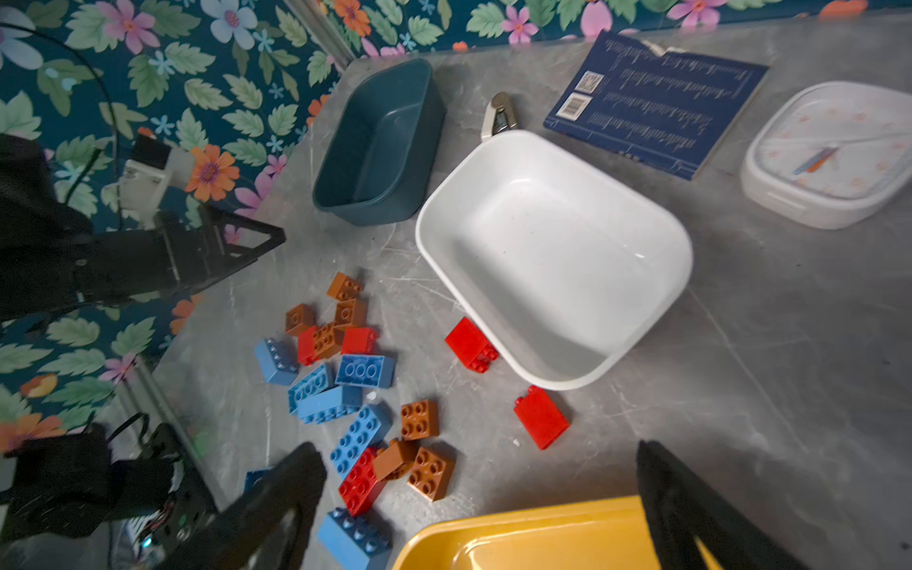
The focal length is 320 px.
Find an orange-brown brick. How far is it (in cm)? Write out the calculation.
Position in the image: (419, 412)
Edge pixels: (402, 421), (437, 418)
Apparent size = √((437 − 402)² + (421 − 418)²) = 35 px
Physical size ≈ 3.5 cm
Depth = focal length × physical size / apparent size = 320 × 3.5 / 35 = 32.0 cm
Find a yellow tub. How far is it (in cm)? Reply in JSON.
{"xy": [596, 533], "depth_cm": 23.8}
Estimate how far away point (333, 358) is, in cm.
41.7
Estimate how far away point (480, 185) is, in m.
0.38
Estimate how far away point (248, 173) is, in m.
0.69
